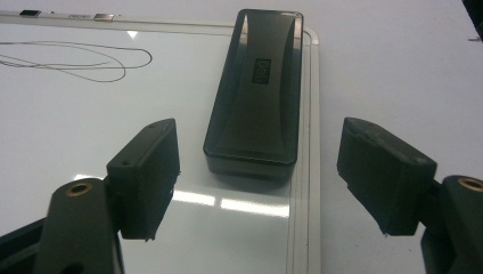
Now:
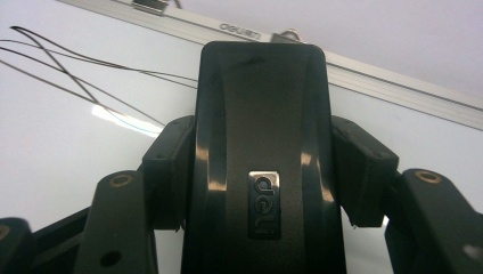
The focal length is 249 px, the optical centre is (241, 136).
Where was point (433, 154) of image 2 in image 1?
[181, 49]
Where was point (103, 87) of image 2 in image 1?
out of view
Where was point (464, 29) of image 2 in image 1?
out of view
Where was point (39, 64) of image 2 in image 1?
out of view
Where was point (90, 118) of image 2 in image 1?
out of view
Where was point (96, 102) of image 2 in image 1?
out of view
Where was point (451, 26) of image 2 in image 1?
out of view
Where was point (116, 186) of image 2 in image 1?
on the gripper
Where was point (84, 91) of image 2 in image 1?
out of view
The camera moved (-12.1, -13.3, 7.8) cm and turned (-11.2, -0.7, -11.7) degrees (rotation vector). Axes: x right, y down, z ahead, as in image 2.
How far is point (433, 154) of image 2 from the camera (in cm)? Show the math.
Same point in image 1: (181, 49)
Lens distortion: small
Without the rotation = (181, 49) rotated by (11.2, 0.7, 11.7) degrees = (204, -21)
Shift in x = 204 − 433 = -229 px
Pixels from centre = 204 − 241 = -37 px
Depth = (focal length × move right − pixels from centre × move ahead) ÷ shift = (249 × (-12.1) − (-37) × 7.8) ÷ (-229) = (-3012.9 − (-288.6)) ÷ (-229) = -2724.3 ÷ (-229) = 11.9 cm
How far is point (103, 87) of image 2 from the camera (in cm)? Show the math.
Same point in image 1: out of view, so can't triangulate
Depth by eye ≈ 12.3 cm
